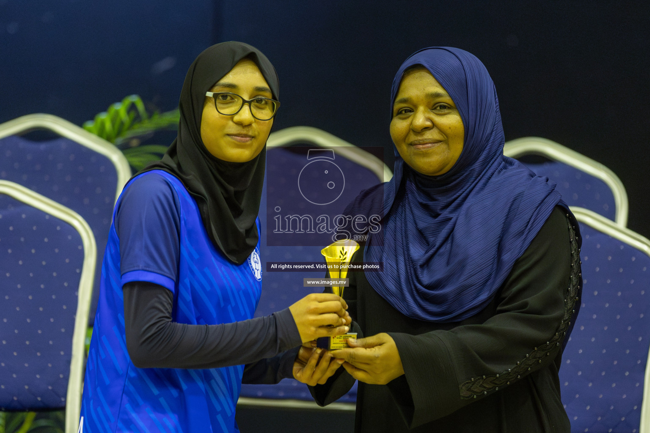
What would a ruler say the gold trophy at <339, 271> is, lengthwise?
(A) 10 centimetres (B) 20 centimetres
(B) 20 centimetres
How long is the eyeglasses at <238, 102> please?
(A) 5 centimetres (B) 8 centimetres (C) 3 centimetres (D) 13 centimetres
(D) 13 centimetres
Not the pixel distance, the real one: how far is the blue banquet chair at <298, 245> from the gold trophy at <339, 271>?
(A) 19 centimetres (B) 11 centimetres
(B) 11 centimetres
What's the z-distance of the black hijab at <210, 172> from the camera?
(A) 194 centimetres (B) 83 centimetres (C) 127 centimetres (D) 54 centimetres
(C) 127 centimetres
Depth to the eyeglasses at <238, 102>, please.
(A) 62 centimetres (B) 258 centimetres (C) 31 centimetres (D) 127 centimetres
(D) 127 centimetres
